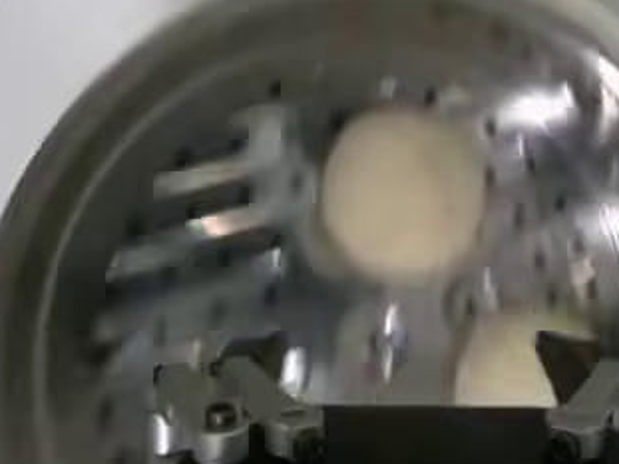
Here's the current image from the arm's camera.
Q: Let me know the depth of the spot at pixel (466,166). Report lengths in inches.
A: about 10.9 inches
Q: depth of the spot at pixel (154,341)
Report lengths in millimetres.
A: about 300 millimetres
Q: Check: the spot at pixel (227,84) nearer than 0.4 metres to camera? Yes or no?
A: yes
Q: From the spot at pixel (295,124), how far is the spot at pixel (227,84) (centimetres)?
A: about 3.6 centimetres
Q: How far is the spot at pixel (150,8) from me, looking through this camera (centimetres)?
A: about 45.2 centimetres
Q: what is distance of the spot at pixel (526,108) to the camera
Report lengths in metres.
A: about 0.310 metres
